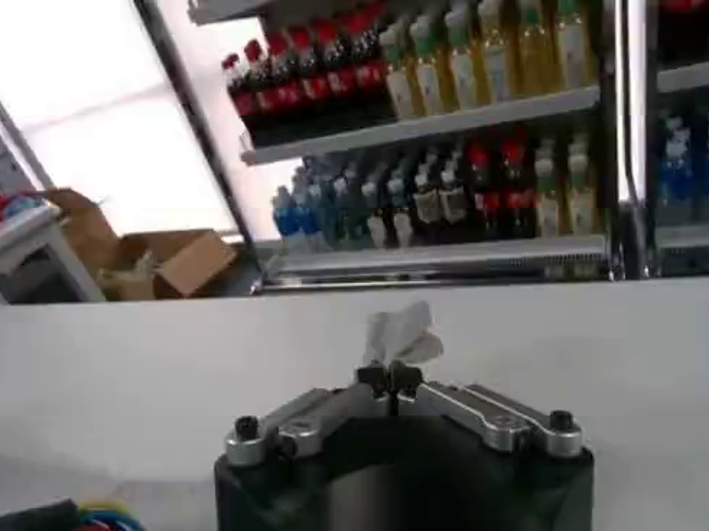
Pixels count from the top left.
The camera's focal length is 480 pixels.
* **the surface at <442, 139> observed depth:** 1.29 m
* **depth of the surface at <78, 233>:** 2.46 m
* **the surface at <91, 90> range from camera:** 2.27 m
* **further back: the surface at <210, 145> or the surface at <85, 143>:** The surface at <85, 143>
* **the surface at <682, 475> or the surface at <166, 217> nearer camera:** The surface at <682, 475>
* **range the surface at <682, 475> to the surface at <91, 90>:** 2.63 m
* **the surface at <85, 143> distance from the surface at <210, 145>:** 0.88 m
